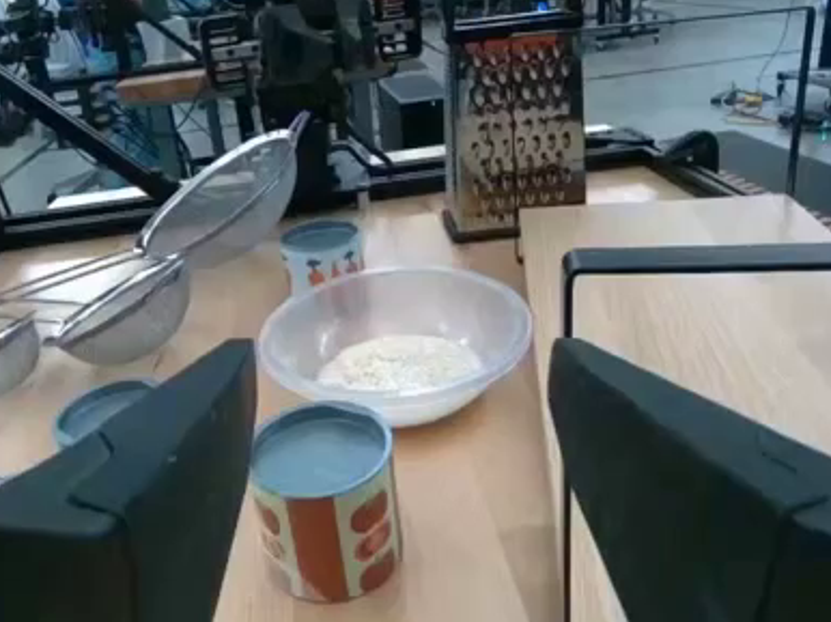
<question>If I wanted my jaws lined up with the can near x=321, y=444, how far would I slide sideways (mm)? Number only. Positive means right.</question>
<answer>-22</answer>
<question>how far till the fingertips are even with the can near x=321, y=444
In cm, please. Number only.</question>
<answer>16.0</answer>
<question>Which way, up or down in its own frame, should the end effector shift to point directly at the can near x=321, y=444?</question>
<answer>down</answer>
